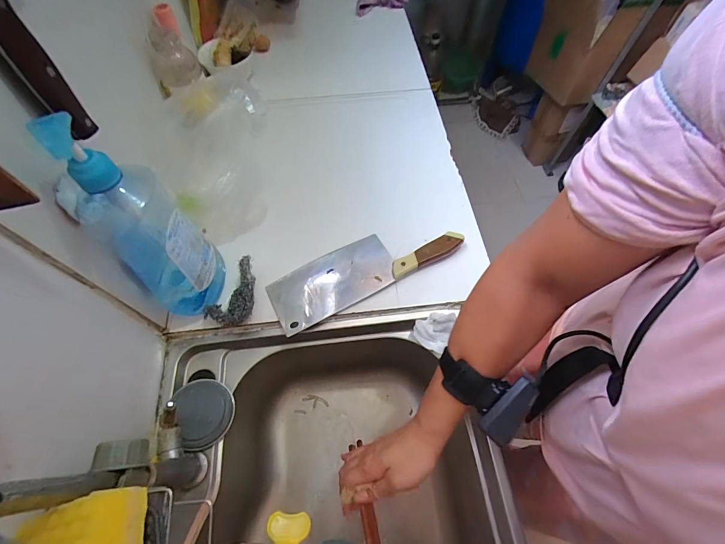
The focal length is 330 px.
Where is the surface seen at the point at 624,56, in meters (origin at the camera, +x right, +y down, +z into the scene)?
(0.994, -0.821, 1.268)

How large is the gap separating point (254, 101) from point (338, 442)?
56.3 centimetres

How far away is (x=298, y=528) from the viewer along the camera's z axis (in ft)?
0.63

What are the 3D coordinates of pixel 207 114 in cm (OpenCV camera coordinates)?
(-20.6, -20.9, 44.3)

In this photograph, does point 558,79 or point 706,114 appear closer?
point 706,114

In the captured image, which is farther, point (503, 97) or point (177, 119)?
point (503, 97)

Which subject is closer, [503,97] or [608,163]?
[608,163]

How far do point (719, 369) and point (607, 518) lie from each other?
1.019 ft

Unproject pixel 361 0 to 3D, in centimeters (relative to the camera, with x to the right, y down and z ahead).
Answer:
(-0.4, -70.7, 86.9)

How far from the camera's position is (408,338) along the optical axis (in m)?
0.50

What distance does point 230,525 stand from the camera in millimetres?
502

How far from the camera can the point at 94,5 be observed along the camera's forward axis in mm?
481

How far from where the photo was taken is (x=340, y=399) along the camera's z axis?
608 mm

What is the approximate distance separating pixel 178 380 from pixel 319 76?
3.223ft

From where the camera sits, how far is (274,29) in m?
0.75

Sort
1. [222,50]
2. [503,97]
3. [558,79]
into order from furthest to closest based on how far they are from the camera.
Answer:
[503,97] > [558,79] > [222,50]

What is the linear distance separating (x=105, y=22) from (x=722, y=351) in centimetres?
78.0

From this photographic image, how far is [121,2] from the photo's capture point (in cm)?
48.4

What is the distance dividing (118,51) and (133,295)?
1.387 ft

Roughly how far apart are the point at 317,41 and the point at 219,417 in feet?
3.20

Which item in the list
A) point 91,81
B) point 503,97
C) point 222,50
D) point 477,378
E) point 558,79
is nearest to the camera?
point 477,378

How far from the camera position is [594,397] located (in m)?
0.34

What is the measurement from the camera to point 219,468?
0.43 metres
